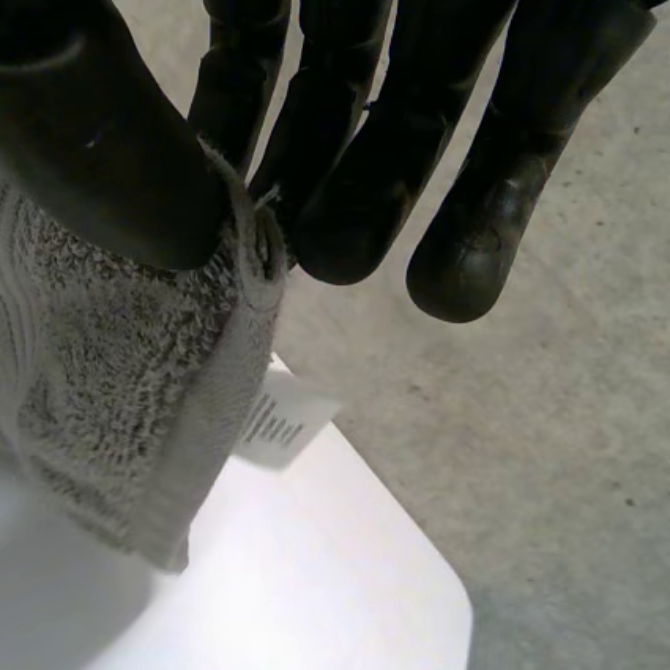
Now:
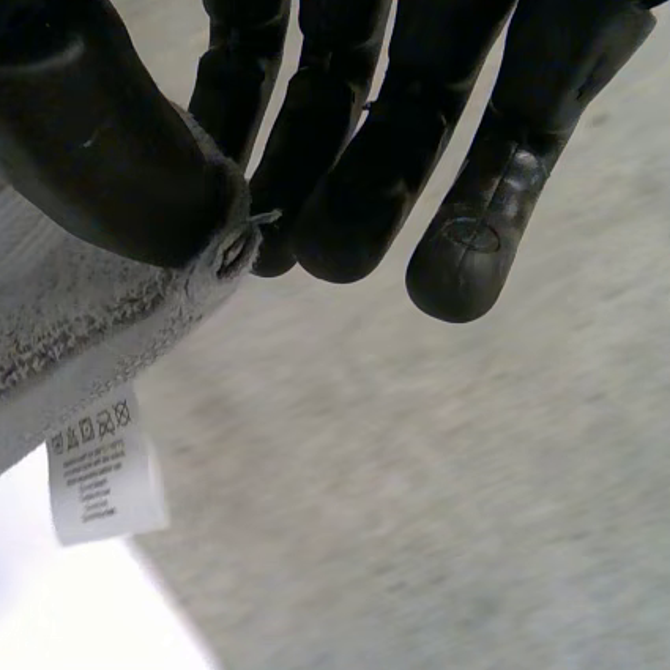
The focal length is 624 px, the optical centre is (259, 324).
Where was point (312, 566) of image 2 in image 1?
[542, 486]
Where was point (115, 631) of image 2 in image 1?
[375, 539]
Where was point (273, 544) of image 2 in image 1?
[503, 468]
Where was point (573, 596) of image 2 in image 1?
out of view
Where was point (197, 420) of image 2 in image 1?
[424, 362]
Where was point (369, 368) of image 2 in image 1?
[584, 300]
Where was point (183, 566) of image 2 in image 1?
[421, 491]
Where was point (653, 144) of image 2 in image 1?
out of view
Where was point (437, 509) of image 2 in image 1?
[665, 428]
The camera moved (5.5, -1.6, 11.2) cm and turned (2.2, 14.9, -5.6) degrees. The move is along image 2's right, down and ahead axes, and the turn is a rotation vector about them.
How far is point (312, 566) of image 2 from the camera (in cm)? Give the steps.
In image 1: (542, 486)
Lens distortion: small
With the camera's turn undone = (542, 486) rotated by (-2.2, -14.9, 5.6) degrees = (349, 516)
Shift in y = 516 − 566 = -50 px
Pixels from centre = 516 − 324 = 192 px
Depth = (focal length × move down − pixels from centre × move ahead) ÷ shift = (624 × (-1.6) − 192 × 11.2) ÷ (-50) = (-998.4 − 2150.4) ÷ (-50) = -3148.8 ÷ (-50) = 63.0 cm
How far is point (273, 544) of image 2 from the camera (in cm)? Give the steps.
In image 1: (503, 468)
Lens distortion: small
With the camera's turn undone = (503, 468) rotated by (-2.2, -14.9, 5.6) degrees = (316, 498)
Shift in y = 498 − 544 = -46 px
Pixels from centre = 498 − 324 = 174 px
Depth = (focal length × move down − pixels from centre × move ahead) ÷ shift = (624 × (-1.6) − 174 × 11.2) ÷ (-46) = (-998.4 − 1948.8) ÷ (-46) = -2947.2 ÷ (-46) = 64.1 cm
